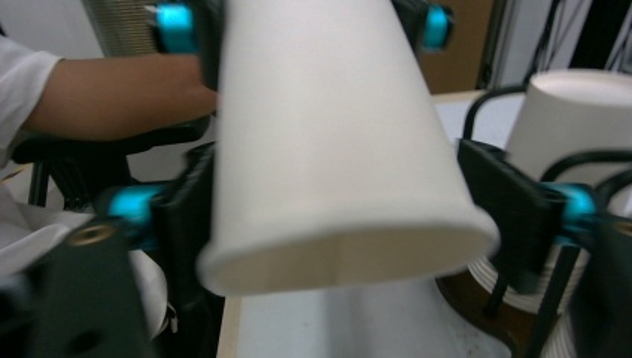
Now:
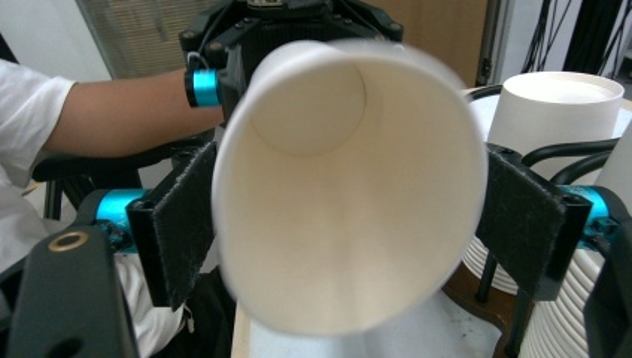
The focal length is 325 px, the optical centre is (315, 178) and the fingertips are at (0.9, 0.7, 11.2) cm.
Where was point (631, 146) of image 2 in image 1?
out of view
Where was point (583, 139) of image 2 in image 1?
[617, 143]
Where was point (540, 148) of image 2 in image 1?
[574, 152]
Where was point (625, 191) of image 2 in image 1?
out of view
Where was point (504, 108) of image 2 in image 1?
[533, 107]
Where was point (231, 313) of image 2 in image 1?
[219, 311]
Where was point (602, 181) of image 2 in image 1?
out of view
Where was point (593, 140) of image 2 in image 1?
[627, 146]
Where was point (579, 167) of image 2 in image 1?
[625, 178]
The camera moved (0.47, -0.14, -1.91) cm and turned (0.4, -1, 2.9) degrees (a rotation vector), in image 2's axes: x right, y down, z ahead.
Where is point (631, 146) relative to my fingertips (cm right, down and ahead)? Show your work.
Same point in image 1: out of view, so can't triangulate
Depth by eye ≈ 10.7 cm
Right of the camera = (x - centre x) × depth / focal length = (631 - 315) × 10.7 / 325 = 10.4 cm
Down from the camera = (y - centre y) × depth / focal length = (146 - 178) × 10.7 / 325 = -1.1 cm
From the fingertips = (right, down, depth) - fingertips = (10.4, -1.1, 10.7) - (0.9, 0.7, 11.2) = (9.5, -1.8, -0.5) cm
Between the fingers? no
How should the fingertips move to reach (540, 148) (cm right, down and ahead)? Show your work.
Same point in image 1: (574, 152)
Lens distortion: small
Without the rotation = (574, 152) rotated by (-0.4, 1, -2.9) degrees = (582, 141)
Shift in x = 582 - 540 = 42 px
Pixels from centre = 582 - 315 = 267 px
Depth = (focal length × move right - pixels from centre × move ahead) / shift = (325 × 0.47 - 267 × (-1.91)) / 42 = (152.75 - (-509.97)) / 42 = 662.72 / 42 = 15.8 cm
Right of the camera = (x - centre x) × depth / focal length = (540 - 315) × 15.8 / 325 = 10.9 cm
Down from the camera = (y - centre y) × depth / focal length = (148 - 178) × 15.8 / 325 = -1.5 cm
From the fingertips = (right, down, depth) - fingertips = (10.9, -1.5, 15.8) - (0.9, 0.7, 11.2) = (10.0, -2.2, 4.6) cm
Between the fingers? no
